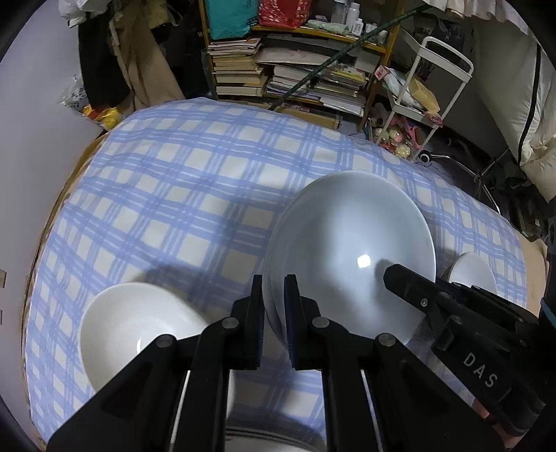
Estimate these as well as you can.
Give me the range from the camera to the blue checked tablecloth at pixel 180,195. In centimetres, please. 22.9 centimetres.
How far back from the lens is the point at 374,169? In centimetres, please. 25.1 centimetres.
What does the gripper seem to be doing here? Grasping or moving a white cup or bowl
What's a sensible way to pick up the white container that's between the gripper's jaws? Grip it gently by its sides and keep it steady so it doesn't slip or get squashed.
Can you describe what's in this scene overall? A black gripper reaches over a table covered with a blue and white checked cloth, where several plain white bowls or cups are set out. Behind the table there are shelves with stacks of papers or magazines, a white metal frame and assorted household clutter.
